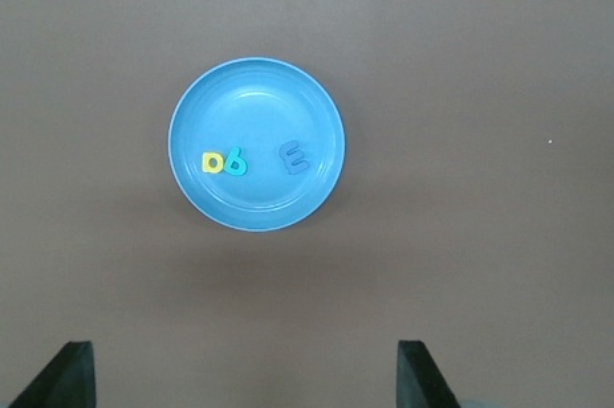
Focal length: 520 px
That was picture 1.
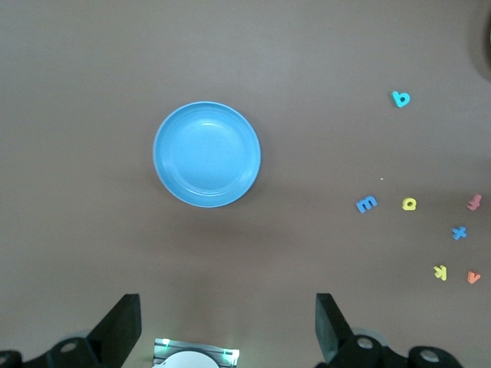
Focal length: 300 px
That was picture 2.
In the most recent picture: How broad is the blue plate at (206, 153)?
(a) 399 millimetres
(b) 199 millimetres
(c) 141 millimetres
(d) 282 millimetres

(b) 199 millimetres

